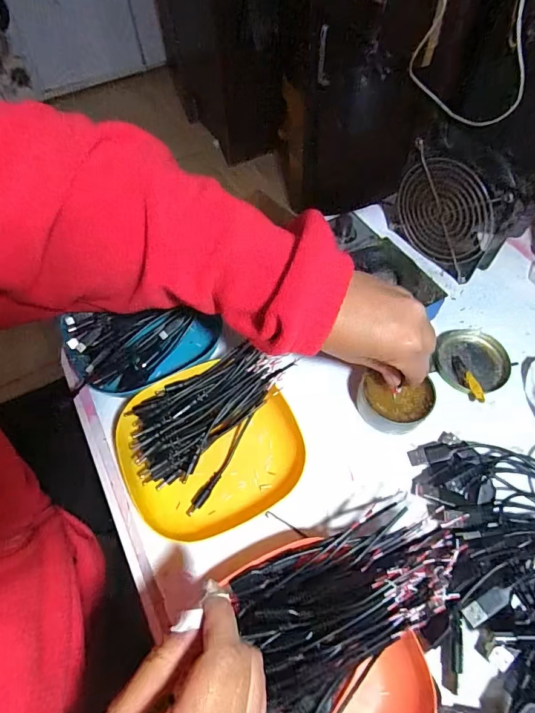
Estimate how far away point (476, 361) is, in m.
0.403
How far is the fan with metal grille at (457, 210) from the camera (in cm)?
44.8
